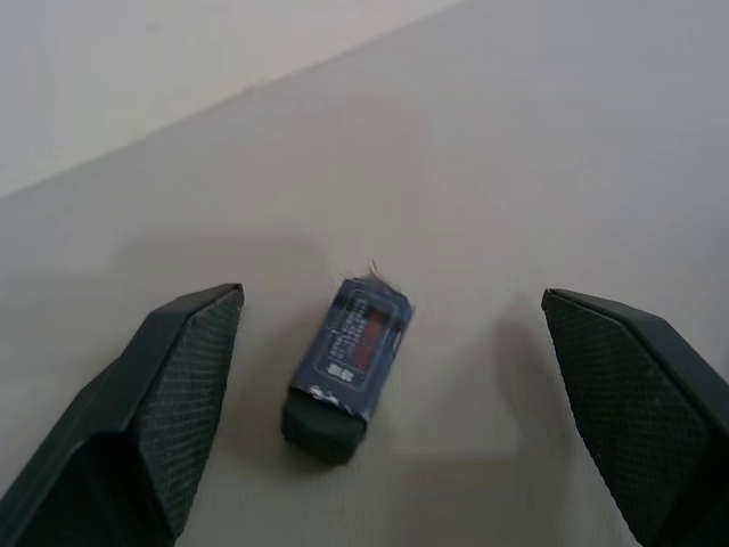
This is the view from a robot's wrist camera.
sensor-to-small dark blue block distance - 9.3 cm
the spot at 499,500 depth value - 9.2 cm
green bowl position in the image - Green bowl not found
